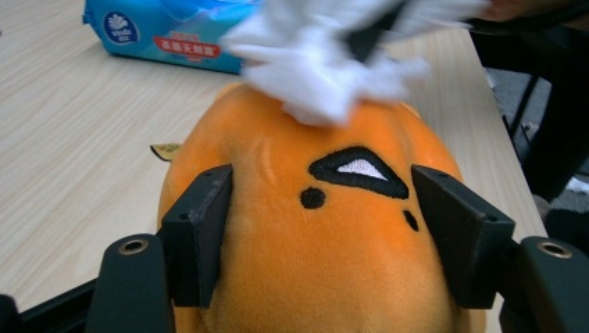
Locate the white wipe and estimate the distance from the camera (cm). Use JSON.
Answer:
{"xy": [327, 56], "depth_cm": 9.8}

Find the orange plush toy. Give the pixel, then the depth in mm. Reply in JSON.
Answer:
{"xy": [320, 243], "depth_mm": 77}

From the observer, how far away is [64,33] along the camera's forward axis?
1.045ft

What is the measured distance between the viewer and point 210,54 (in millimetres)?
263

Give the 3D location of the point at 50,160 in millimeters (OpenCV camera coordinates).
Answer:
(-165, -4, 202)

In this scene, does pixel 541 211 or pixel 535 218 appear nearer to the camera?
pixel 535 218

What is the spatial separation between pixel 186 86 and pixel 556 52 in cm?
35.1

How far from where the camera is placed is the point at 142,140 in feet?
0.714

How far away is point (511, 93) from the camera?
4.748 feet

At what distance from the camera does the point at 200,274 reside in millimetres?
70

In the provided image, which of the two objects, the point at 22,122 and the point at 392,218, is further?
the point at 22,122

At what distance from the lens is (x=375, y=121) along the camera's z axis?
0.316ft

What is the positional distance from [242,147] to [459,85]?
0.271m

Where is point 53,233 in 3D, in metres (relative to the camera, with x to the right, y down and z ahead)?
(-0.134, 0.037, 0.166)

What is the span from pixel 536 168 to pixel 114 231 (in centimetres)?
49.2

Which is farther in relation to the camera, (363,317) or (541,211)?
(541,211)

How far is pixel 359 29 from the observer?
0.101m

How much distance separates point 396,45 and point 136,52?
0.885ft

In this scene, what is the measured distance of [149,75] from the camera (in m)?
0.273
